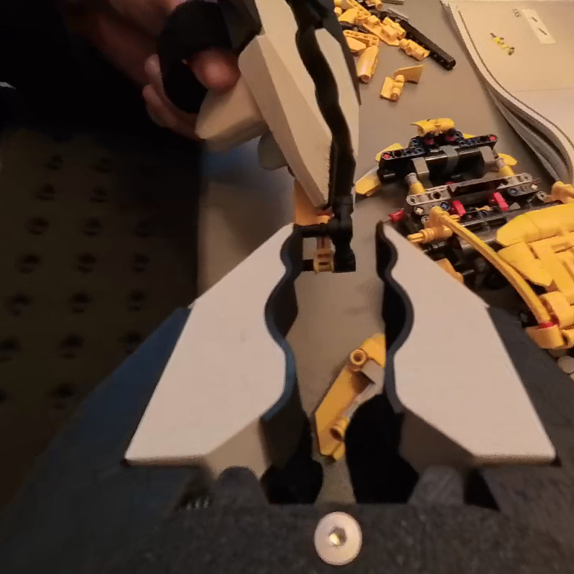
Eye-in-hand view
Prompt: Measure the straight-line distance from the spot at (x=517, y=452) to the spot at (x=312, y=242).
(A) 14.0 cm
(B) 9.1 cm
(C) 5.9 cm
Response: A

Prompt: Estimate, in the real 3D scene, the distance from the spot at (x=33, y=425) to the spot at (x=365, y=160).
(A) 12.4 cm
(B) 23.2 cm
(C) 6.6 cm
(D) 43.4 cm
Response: B

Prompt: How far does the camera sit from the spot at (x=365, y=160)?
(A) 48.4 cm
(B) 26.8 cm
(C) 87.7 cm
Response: B

